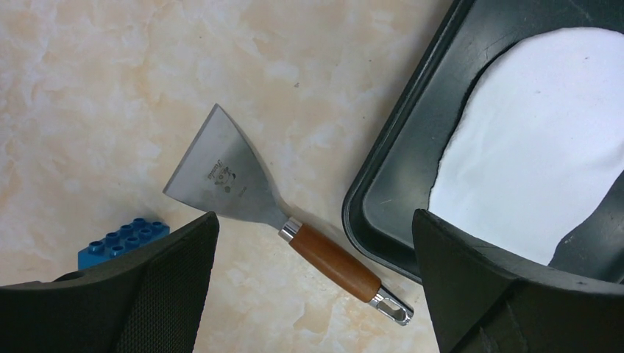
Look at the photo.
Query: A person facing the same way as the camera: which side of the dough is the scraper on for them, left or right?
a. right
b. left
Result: b. left
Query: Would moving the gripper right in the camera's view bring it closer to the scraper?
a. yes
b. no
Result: b. no
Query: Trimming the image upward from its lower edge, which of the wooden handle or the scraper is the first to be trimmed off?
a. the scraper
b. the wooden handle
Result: b. the wooden handle
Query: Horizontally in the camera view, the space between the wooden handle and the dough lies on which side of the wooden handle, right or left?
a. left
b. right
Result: b. right
